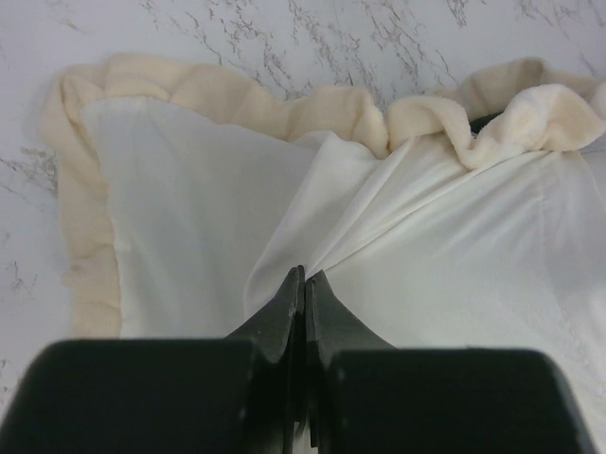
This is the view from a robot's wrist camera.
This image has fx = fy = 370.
- Is the surface at (546, 194) more distant from the camera than 40 cm?
Options: Yes | No
- No
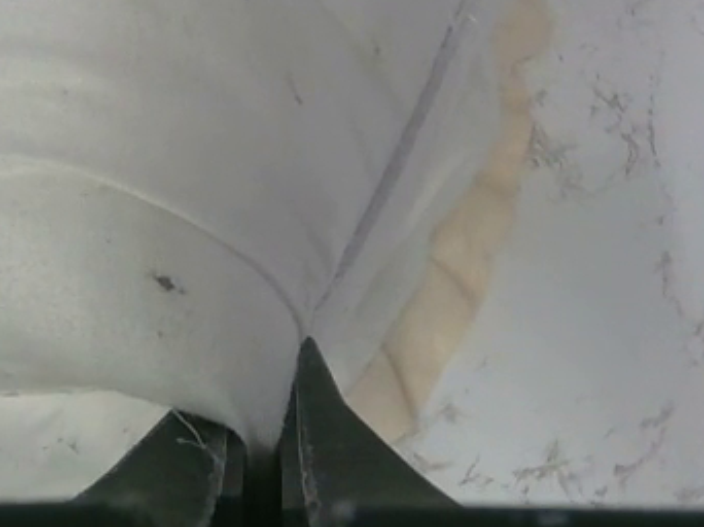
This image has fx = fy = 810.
- Is the surface at (499, 149) more distant from the camera than 60 cm?
Options: Yes | No
- No
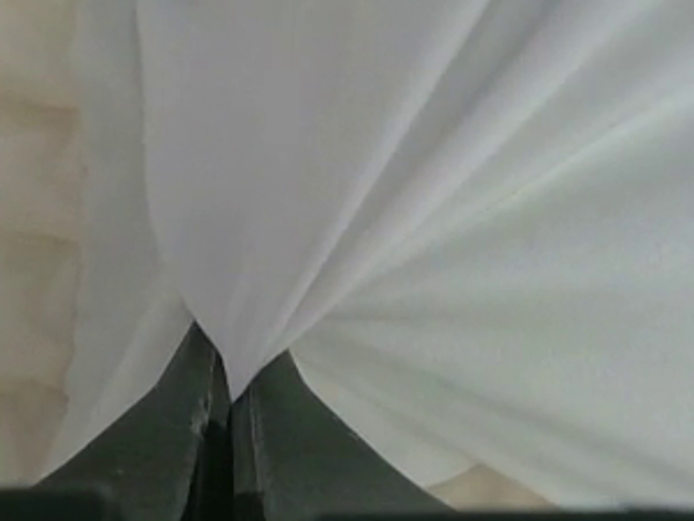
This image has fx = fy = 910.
- Is the frill @ (31, 56) more distant from the camera than 20 cm?
Options: Yes | No
- Yes
